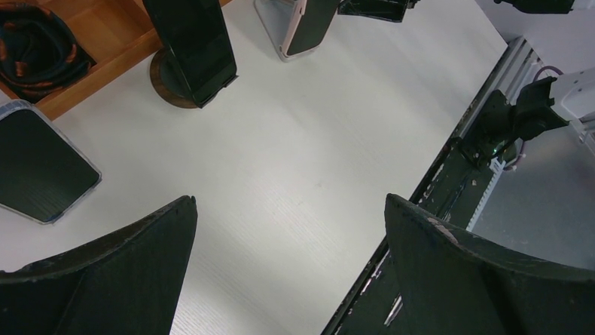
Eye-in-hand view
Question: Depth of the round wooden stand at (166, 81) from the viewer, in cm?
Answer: approximately 42cm

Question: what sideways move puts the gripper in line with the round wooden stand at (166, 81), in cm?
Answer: left by 16cm

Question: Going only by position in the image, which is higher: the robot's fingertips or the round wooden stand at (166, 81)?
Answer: the round wooden stand at (166, 81)

